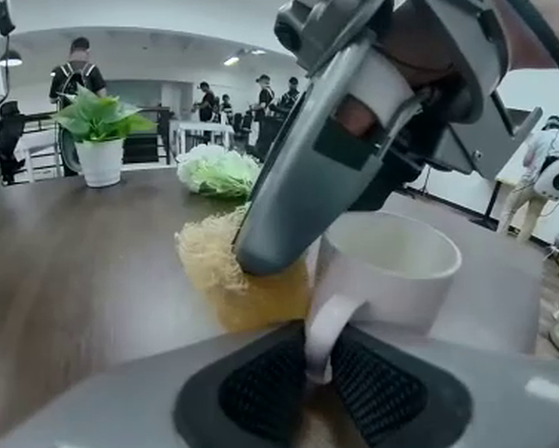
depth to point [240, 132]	3635mm
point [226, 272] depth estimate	115mm
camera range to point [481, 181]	2615mm
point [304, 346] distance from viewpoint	79mm
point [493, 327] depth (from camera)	148mm
